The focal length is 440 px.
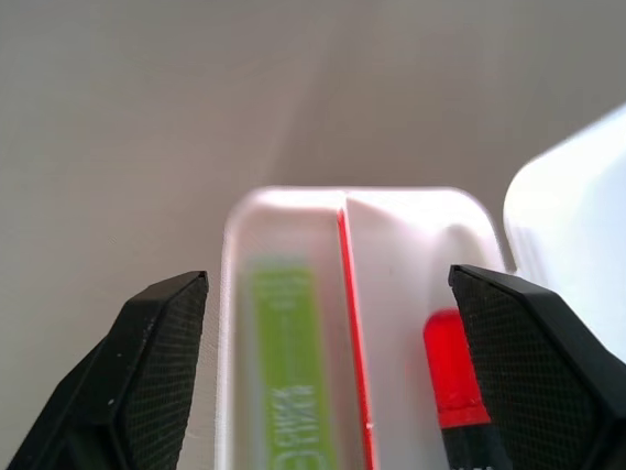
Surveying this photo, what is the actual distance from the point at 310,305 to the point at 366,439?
47 millimetres

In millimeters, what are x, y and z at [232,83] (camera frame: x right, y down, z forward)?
(-38, -71, 203)

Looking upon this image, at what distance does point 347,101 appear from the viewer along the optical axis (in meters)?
0.20

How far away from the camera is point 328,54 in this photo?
0.21 meters

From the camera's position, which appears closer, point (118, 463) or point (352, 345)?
point (118, 463)

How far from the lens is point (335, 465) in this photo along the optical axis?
13.3 cm

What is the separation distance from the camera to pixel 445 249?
169 millimetres

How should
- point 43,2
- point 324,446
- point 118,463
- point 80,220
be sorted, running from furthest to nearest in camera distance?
point 43,2 → point 80,220 → point 324,446 → point 118,463

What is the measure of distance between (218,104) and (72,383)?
16.0cm

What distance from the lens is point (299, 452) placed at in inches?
5.27

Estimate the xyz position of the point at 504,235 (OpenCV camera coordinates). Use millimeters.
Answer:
(74, 0, 170)

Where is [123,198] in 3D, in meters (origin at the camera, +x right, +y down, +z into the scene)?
(-0.076, -0.015, 0.171)

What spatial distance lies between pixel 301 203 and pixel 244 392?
0.239ft

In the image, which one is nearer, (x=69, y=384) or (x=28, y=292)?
(x=69, y=384)

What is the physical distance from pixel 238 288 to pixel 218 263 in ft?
0.04

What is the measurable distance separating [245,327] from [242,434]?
0.03 meters

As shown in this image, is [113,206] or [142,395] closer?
[142,395]

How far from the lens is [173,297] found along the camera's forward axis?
78mm

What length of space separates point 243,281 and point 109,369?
0.312 feet

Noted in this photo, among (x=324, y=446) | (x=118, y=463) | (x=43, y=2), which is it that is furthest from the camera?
(x=43, y=2)

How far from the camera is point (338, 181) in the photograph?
17.9cm

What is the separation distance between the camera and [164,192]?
0.17m

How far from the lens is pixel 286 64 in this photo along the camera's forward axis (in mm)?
210
